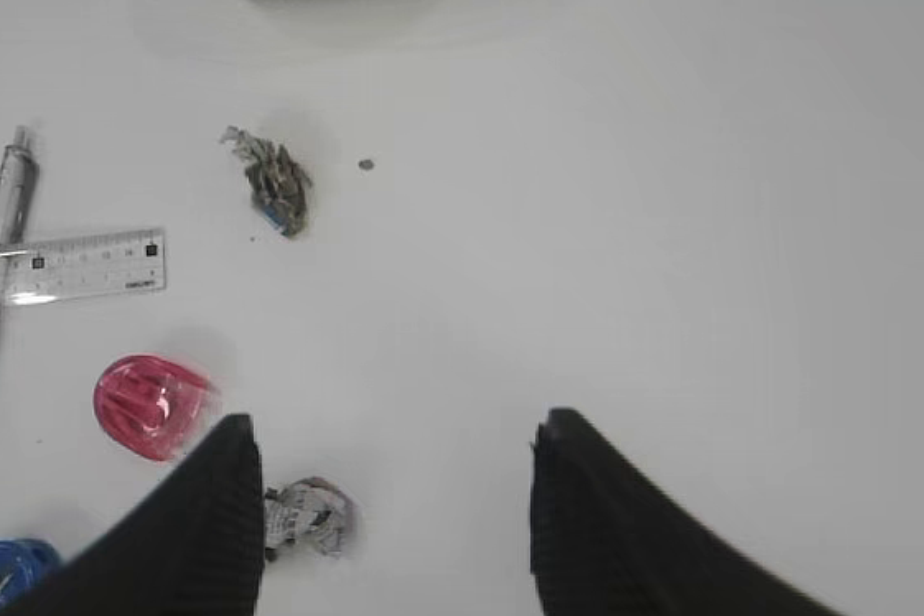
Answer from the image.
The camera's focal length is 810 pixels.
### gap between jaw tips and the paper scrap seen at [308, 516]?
Something like 184 mm.

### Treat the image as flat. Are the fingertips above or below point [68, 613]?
The fingertips appear above point [68, 613] in the image.

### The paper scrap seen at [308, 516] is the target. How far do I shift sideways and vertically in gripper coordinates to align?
It's 28 mm to the left and 128 mm down.

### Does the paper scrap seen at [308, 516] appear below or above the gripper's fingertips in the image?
In the image, the paper scrap seen at [308, 516] is below the gripper's fingertips.

